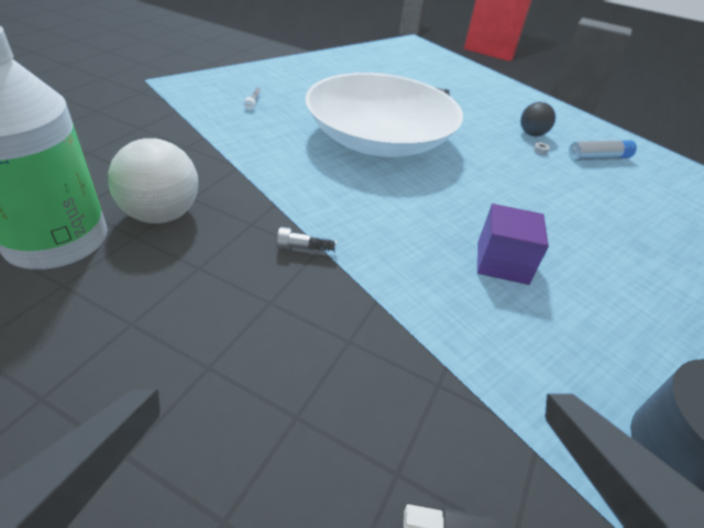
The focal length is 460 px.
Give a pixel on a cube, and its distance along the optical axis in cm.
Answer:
(512, 244), 30.0 cm

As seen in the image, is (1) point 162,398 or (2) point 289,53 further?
(2) point 289,53

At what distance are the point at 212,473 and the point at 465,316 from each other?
17.0 centimetres

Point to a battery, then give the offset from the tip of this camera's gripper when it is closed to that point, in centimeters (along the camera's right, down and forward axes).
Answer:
(602, 150), offset (24.3, -15.0, 32.0)

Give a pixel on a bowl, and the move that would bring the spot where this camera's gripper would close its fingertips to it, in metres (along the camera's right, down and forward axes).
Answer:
(383,113), offset (0.033, -0.195, 0.351)

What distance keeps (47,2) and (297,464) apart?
0.757 meters

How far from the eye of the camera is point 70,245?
288 millimetres

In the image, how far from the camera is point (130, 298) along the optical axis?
0.278 meters

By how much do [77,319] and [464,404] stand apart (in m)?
0.220

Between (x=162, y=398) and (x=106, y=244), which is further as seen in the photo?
(x=106, y=244)

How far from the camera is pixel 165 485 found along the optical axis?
0.667 ft

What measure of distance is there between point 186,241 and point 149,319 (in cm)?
7.0

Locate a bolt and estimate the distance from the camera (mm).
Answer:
[303, 241], 313 mm

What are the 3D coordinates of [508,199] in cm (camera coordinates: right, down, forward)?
(13.4, -5.5, 39.6)

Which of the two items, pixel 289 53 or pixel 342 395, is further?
pixel 289 53

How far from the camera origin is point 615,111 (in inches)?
84.52

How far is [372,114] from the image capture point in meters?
0.480

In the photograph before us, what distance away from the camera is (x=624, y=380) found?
0.879ft

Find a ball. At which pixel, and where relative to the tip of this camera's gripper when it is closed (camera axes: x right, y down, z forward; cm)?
(153, 180), offset (-12.5, -9.2, 16.2)

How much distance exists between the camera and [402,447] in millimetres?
226

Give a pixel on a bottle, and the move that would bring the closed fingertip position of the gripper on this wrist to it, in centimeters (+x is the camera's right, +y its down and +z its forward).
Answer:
[42, 175], offset (-16.9, -8.8, 12.3)

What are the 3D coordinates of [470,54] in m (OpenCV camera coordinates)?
(0.648, -1.148, 2.545)

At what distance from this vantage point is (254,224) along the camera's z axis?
13.39 inches
